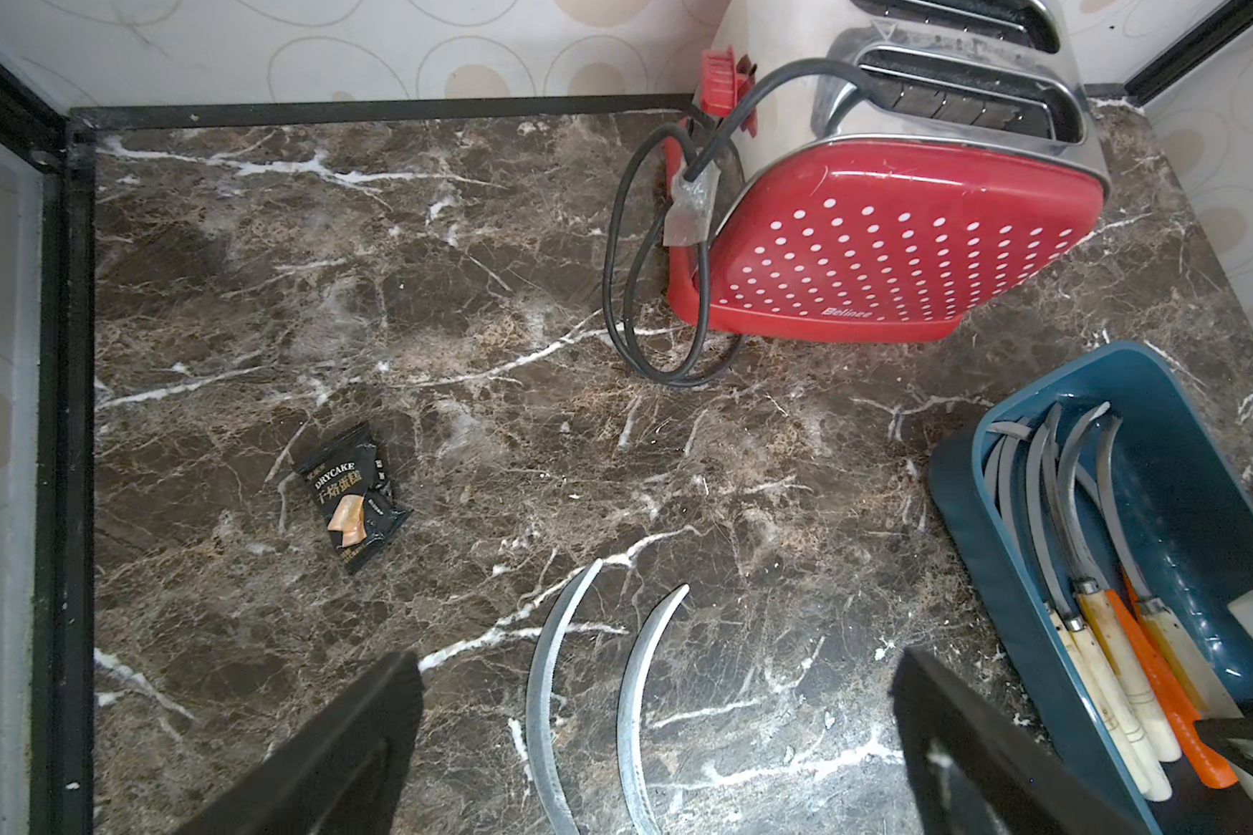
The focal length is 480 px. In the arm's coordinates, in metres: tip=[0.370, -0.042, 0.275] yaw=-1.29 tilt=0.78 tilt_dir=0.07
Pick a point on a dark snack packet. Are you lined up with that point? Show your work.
Dark snack packet: pixel (342, 472)
Spot straight below the gripper: (585, 593)
Error right in the image: about -0.161 m
Error up in the image: about 0.074 m
Image right, in the arm's axes = (cos(yaw), sin(yaw)) = (cos(-1.29), sin(-1.29)) = (0.277, -0.961)
Image up, in the arm's axes = (-sin(yaw), cos(yaw)) = (0.961, 0.277)
Move = error right * image right + error up * image up = -0.161 * (0.277, -0.961) + 0.074 * (0.961, 0.277) = (0.027, 0.175) m
New position = tip + move = (0.370, -0.042) + (0.027, 0.175) = (0.397, 0.133) m
Length of the move = sqrt(0.027^2 + 0.175^2) = 0.177 m
Lined up (within 0.02 m)? 0.177 >= 0.02, so no
